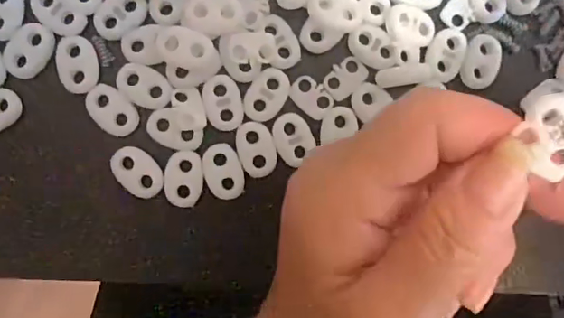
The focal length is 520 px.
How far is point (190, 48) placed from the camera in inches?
7.83

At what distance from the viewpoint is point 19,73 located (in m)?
0.20

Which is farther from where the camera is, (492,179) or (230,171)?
(230,171)

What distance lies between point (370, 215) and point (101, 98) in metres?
0.12

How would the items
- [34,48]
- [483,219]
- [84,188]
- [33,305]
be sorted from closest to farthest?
[483,219] < [34,48] < [84,188] < [33,305]

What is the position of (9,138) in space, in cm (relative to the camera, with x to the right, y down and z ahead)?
(-10.9, -0.8, 20.7)

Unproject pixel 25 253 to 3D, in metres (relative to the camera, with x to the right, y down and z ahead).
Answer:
(-0.105, 0.039, 0.212)

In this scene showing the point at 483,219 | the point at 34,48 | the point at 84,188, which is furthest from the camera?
the point at 84,188

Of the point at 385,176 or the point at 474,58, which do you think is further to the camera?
the point at 474,58

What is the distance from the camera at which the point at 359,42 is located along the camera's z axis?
0.21 m

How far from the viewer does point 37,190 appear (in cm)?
21.5

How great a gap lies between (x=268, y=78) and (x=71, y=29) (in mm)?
80

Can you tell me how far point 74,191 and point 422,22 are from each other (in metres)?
0.16

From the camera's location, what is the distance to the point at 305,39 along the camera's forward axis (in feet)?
0.69

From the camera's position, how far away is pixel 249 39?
20.4 centimetres

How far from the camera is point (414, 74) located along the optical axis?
21.0cm

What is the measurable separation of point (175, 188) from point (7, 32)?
89 millimetres

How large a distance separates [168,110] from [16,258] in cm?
8.7

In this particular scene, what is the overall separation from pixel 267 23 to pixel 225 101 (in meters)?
0.04

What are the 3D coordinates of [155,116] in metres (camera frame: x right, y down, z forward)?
(-0.051, -0.017, 0.205)

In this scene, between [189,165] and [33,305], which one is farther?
[33,305]

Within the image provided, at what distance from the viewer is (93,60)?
8.05 inches

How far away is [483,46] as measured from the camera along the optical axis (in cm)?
21.4
